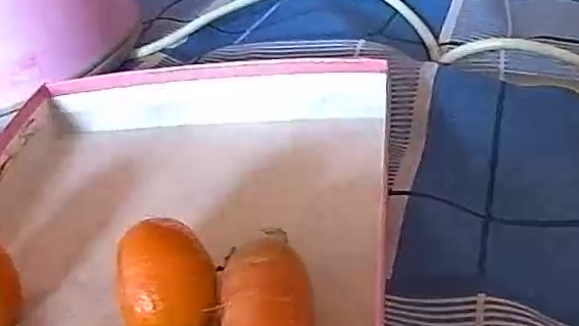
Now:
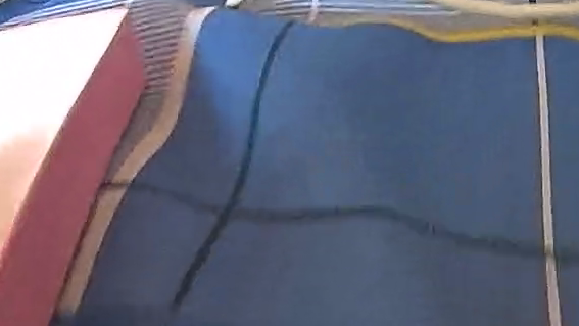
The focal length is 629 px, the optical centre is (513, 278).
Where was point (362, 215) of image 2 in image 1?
out of view
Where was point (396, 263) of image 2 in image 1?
out of view
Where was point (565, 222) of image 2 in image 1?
out of view
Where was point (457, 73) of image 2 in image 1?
out of view
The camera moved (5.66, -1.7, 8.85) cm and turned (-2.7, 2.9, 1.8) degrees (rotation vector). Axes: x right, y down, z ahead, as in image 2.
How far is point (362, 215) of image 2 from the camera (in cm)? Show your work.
Match in image 1: out of view, so can't triangulate
Estimated depth ≈ 16.6 cm
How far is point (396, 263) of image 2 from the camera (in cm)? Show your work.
Match in image 1: out of view, so can't triangulate
Estimated depth ≈ 15.7 cm
